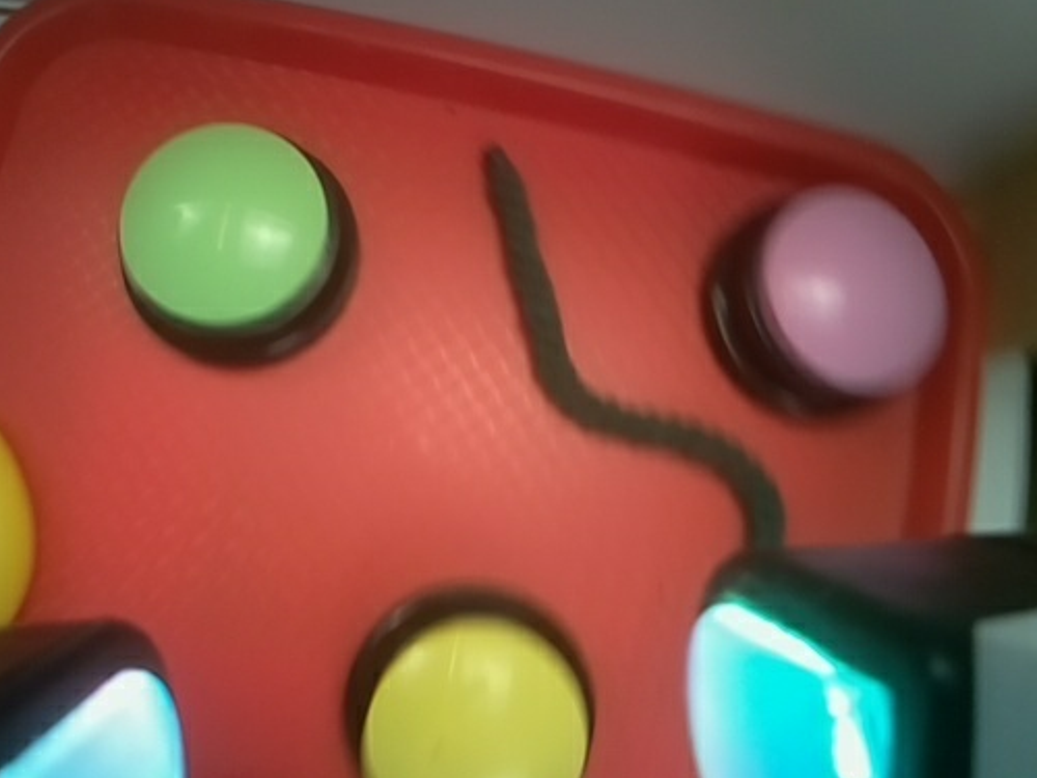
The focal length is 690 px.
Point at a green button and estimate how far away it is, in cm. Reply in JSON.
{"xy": [222, 231], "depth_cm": 22.8}
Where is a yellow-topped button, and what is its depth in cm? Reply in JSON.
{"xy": [473, 735], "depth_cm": 21.0}
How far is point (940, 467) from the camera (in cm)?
25.5
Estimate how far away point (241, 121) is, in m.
0.266
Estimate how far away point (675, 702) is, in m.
0.248
